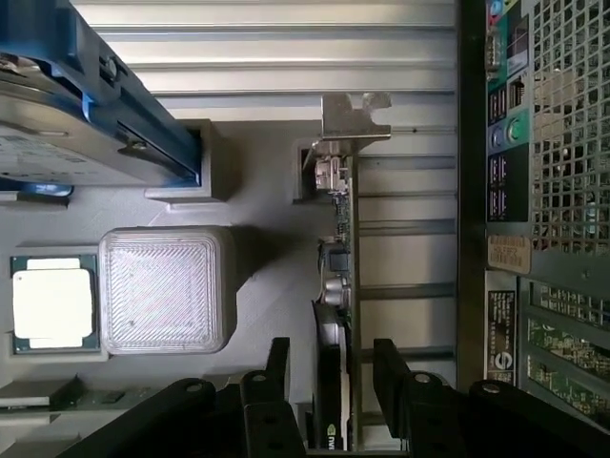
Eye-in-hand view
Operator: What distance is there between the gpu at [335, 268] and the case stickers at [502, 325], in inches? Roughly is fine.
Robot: 5 inches.
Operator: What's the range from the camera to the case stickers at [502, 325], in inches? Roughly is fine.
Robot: 8 inches.
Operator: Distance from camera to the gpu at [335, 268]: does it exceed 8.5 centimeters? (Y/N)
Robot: Y.
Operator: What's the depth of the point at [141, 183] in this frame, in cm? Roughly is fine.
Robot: 20 centimeters.
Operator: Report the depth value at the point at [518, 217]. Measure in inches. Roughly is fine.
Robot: 7 inches.
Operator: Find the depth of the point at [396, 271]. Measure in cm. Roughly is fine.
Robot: 23 centimeters.
